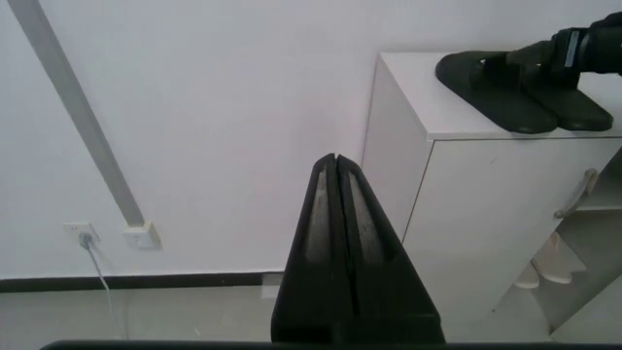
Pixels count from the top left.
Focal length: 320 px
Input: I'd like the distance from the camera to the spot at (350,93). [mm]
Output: The depth is 580 mm.
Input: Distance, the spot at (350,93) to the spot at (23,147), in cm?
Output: I'd say 64.3 cm.
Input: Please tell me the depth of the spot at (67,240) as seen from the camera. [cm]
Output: The depth is 81.1 cm.
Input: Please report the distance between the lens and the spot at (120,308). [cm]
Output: That's 91.6 cm.
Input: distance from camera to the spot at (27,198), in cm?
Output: Roughly 71.4 cm.
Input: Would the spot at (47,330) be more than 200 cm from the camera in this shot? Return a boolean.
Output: false
